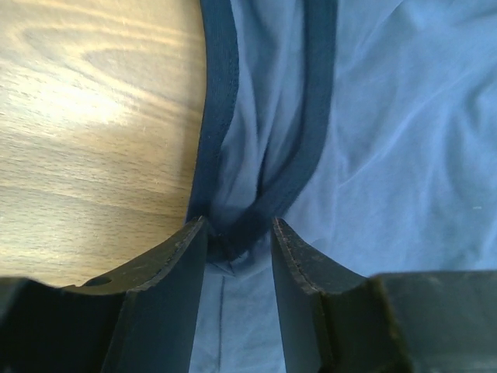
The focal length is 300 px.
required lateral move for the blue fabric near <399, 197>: Right
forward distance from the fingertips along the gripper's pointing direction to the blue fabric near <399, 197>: 43 mm
